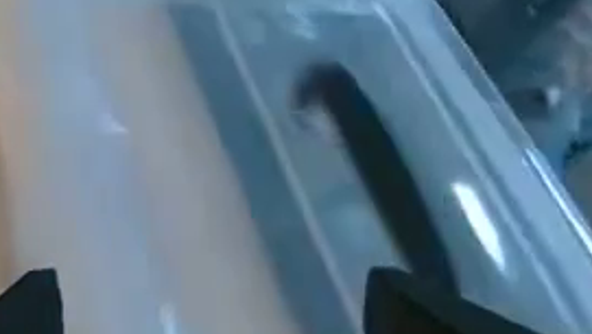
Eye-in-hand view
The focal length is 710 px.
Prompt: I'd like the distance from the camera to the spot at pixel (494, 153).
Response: Approximately 30.4 cm.

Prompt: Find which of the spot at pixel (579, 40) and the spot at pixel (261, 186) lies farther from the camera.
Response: The spot at pixel (579, 40).

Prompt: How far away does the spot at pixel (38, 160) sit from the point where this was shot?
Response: Approximately 37.4 cm.

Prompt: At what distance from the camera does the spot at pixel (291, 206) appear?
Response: Approximately 44.1 cm.

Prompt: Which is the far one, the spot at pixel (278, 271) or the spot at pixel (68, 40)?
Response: The spot at pixel (278, 271).

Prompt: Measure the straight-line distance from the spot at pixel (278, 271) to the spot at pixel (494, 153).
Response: Approximately 15.1 cm.

